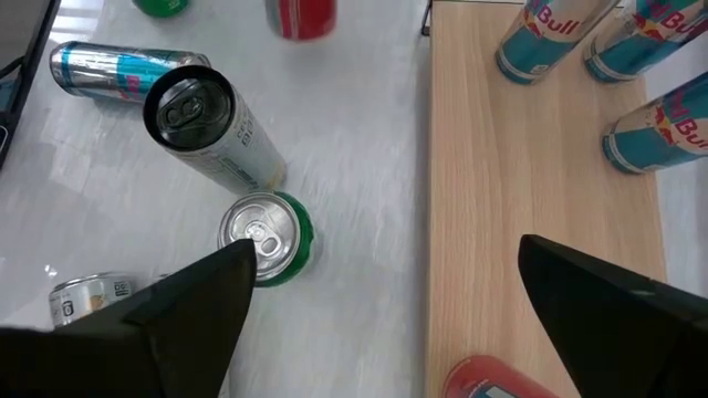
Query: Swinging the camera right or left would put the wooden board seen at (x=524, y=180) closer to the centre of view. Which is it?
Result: right
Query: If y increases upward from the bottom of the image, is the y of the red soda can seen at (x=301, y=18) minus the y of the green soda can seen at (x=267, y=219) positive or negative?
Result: positive
